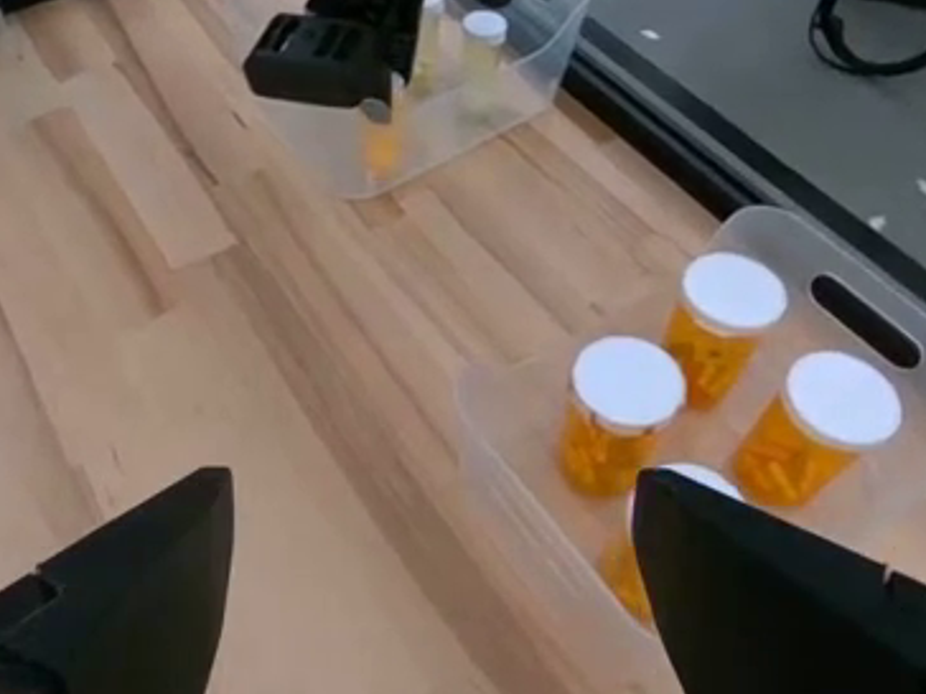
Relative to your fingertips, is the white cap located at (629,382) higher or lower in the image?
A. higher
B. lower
A
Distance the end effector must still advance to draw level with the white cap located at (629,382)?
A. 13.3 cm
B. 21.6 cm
B
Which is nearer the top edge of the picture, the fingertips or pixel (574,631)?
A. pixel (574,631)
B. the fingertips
B
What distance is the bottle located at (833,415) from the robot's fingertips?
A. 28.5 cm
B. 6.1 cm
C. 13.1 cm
A
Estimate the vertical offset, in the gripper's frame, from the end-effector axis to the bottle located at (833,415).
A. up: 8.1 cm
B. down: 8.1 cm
B
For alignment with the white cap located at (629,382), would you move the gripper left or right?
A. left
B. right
B
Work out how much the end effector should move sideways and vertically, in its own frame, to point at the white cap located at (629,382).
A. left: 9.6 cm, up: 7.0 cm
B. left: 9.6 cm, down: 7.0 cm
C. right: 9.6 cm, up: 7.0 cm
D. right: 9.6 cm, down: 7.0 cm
D
